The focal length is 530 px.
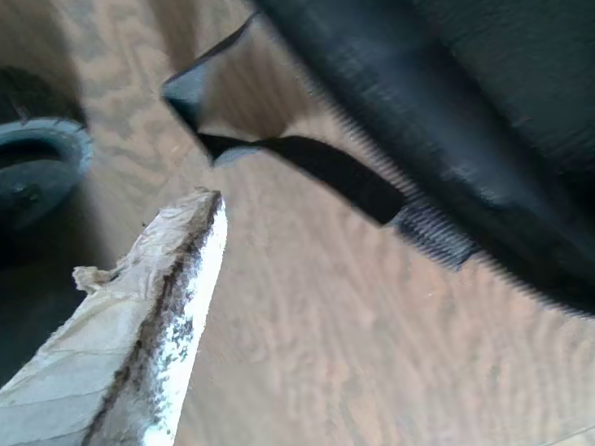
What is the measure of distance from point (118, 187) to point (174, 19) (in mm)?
151

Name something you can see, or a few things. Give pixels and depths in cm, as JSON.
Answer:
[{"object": "strap", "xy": [311, 166], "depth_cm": 32.0}]

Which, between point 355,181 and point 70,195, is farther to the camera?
point 70,195

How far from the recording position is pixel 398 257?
32.0cm

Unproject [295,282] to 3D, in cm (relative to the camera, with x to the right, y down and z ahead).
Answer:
(0.0, 4.2, 37.4)

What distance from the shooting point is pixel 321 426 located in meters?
0.40

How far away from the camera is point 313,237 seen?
35.4 cm

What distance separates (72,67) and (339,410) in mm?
336

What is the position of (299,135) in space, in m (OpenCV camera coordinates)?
(0.003, -0.054, 0.334)

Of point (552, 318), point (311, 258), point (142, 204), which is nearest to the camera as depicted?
point (552, 318)

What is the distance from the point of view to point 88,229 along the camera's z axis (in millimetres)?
497

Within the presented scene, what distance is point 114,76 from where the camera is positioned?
16.59 inches

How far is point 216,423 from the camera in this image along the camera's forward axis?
0.48 meters

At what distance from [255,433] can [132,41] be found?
12.69 inches

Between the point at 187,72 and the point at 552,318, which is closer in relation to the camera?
the point at 552,318

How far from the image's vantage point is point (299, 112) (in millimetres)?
331

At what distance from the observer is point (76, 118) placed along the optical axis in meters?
0.46

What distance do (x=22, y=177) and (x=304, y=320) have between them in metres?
0.23
